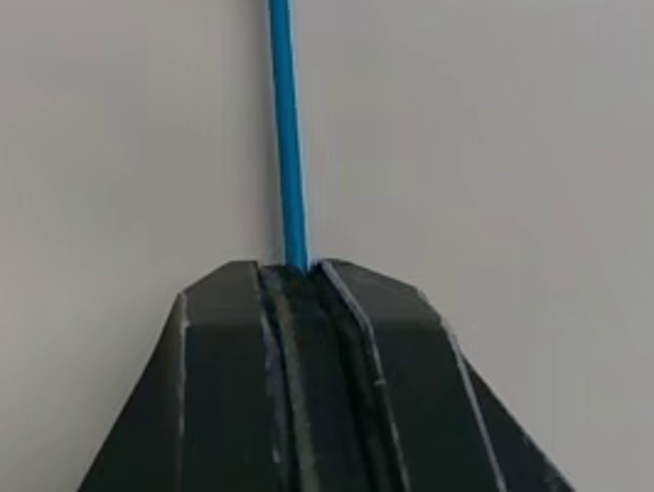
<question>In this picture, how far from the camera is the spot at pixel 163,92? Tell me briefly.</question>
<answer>The depth is 0.108 metres.</answer>
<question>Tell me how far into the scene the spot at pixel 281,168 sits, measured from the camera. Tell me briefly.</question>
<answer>The camera is 0.107 metres from the spot at pixel 281,168.</answer>
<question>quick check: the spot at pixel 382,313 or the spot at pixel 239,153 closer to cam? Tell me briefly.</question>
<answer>The closer one is the spot at pixel 382,313.</answer>
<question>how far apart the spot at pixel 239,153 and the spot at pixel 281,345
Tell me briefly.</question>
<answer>Around 0.039 metres, point to point.</answer>
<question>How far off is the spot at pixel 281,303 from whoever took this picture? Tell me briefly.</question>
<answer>Roughly 0.079 metres.</answer>
